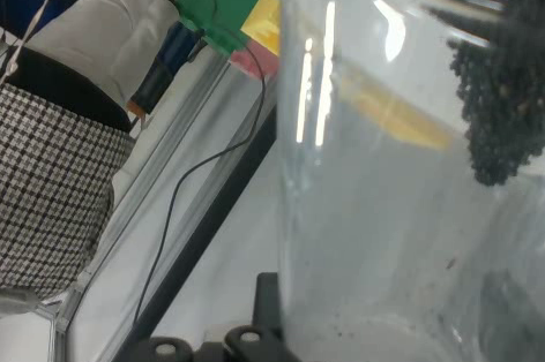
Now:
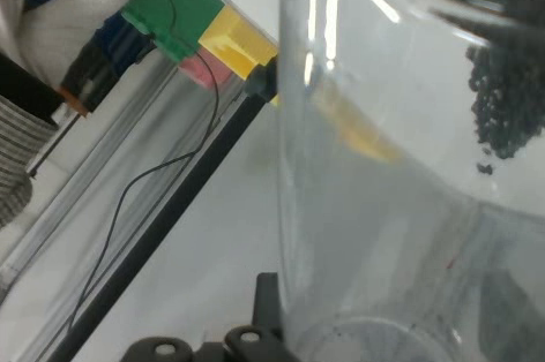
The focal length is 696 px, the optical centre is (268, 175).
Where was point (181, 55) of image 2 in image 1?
[231, 49]
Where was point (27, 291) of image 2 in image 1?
[101, 292]
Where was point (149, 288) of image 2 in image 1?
[216, 283]
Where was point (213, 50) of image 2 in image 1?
[255, 36]
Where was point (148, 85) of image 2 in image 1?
[203, 82]
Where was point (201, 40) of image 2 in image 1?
[243, 28]
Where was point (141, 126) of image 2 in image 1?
[198, 123]
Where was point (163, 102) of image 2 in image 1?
[218, 97]
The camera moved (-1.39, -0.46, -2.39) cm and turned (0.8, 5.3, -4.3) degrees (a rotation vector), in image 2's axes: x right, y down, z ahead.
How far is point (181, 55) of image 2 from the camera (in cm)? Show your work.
Match in image 1: (231, 49)
Lens distortion: small
Corrected for the turn = (231, 49) rotated by (-0.8, -5.3, 4.3) degrees = (175, 53)
Shift in x = 175 − 181 = -6 px, too small to triangulate
Depth by eye ≈ 211.0 cm
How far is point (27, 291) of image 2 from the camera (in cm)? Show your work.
Match in image 1: (101, 292)
Lens distortion: small
Corrected for the turn = (101, 292) rotated by (-0.8, -5.3, 4.3) degrees = (22, 290)
Shift in x = 22 − 27 = -5 px, too small to triangulate
Depth by eye ≈ 242.9 cm
